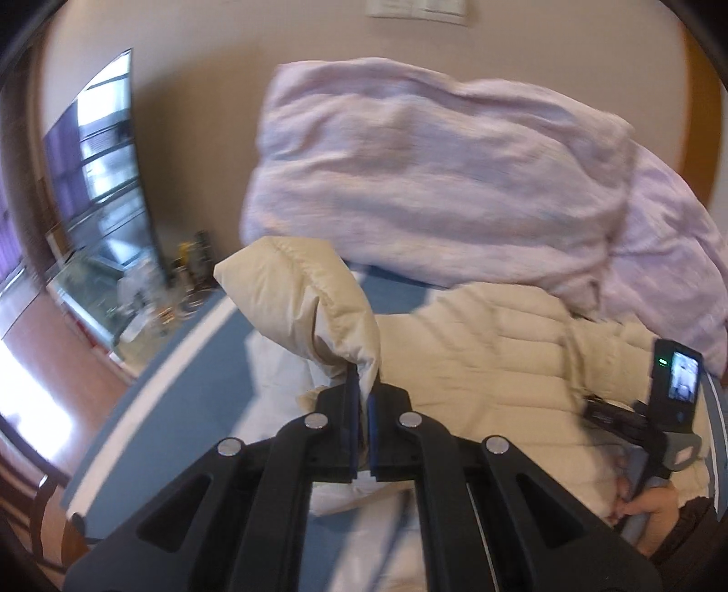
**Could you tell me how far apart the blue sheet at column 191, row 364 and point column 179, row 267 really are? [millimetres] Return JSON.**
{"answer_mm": 580}

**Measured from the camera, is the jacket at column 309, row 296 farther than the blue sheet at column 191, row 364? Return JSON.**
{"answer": false}

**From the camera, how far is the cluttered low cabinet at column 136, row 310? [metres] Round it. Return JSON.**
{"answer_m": 0.63}

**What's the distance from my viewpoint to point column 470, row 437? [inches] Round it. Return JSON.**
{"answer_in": 8}

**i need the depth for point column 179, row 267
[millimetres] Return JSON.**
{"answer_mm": 708}

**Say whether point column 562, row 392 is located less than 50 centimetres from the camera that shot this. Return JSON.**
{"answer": true}

